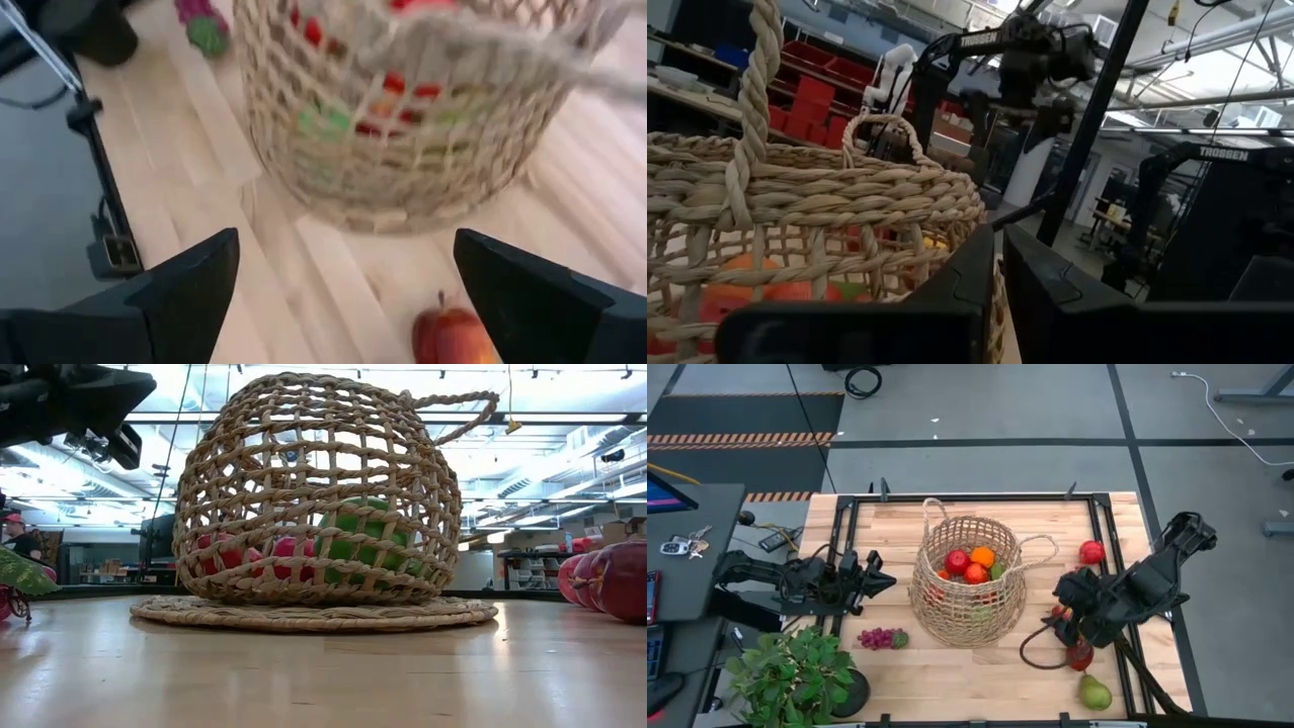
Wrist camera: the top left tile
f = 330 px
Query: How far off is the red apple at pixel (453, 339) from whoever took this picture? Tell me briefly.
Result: I'd estimate 0.276 m.
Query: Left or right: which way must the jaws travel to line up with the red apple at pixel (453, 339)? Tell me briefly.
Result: Right!
